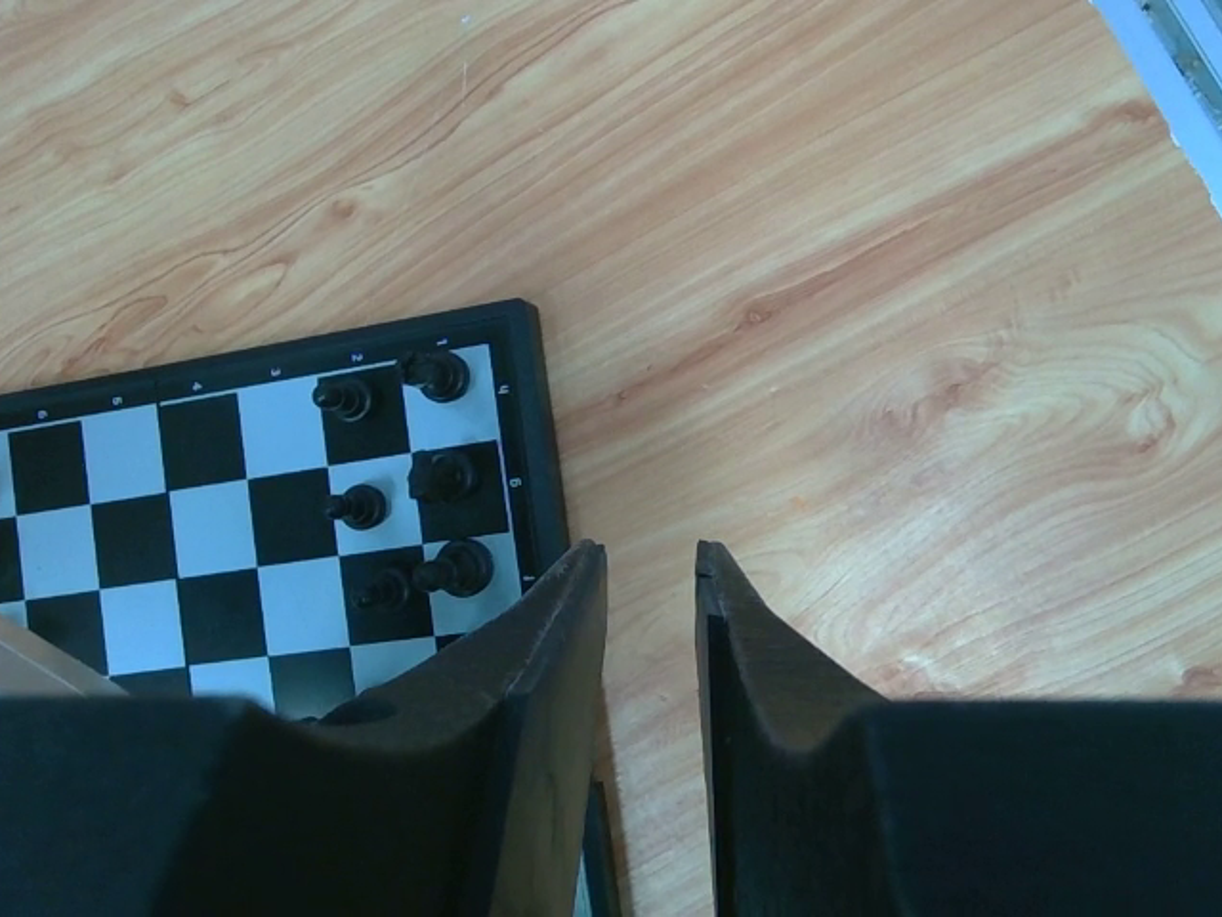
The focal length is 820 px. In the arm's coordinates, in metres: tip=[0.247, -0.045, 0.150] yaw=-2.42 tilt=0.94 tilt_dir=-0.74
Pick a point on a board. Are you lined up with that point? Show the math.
Board: pixel (180, 568)
Going straight down, the gripper lands at: (723, 537)
Offset right in the image ≈ -0.195 m
Offset up in the image ≈ -0.014 m
Image right, in the arm's axes = (cos(yaw), sin(yaw)) = (cos(-2.42), sin(-2.42)) = (-0.751, -0.661)
Image up, in the arm's axes = (-sin(yaw), cos(yaw)) = (0.661, -0.751)
Move = offset right * image right + offset up * image up = -0.195 * (-0.751, -0.661) + (-0.014) * (0.661, -0.751) = (0.137, 0.139) m
Goal = tip + move = (0.247, -0.045) + (0.137, 0.139) = (0.384, 0.094) m
Length of the move = sqrt(0.137^2 + 0.139^2) = 0.195 m
Lined up (within 0.02 m)? 0.195 >= 0.02, so no
